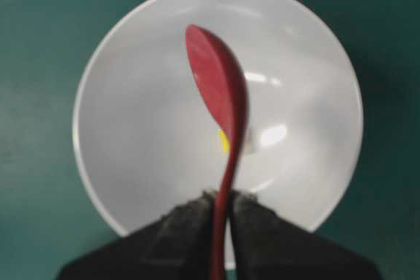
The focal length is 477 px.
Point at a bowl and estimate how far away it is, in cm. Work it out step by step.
Position in the image: (306, 96)
Opposite edges: (73, 119), (362, 111)
Size in the image = sqrt((362 - 73)**2 + (119 - 111)**2) = 289 px
True size ~ 14.9 cm
Depth = focal length * true size / size in the image = 477 * 14.9 / 289 = 24.6 cm
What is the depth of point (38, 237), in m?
0.323
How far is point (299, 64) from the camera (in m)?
0.266
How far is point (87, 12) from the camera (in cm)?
32.3
